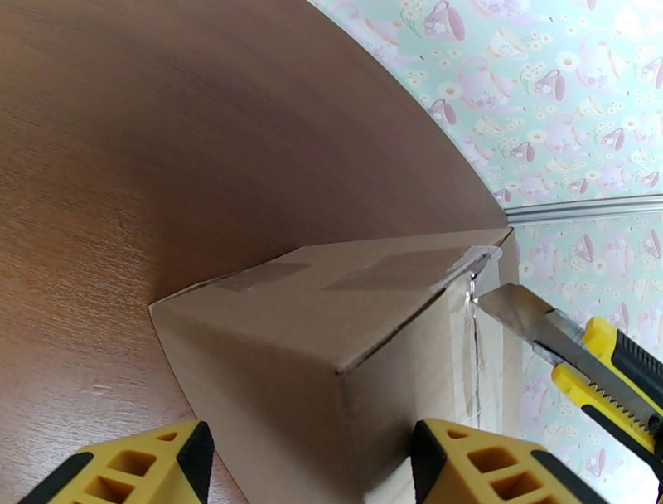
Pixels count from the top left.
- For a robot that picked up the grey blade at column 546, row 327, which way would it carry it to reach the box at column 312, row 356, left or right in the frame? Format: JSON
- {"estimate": "left"}
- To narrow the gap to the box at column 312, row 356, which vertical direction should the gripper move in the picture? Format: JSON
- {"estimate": "up"}
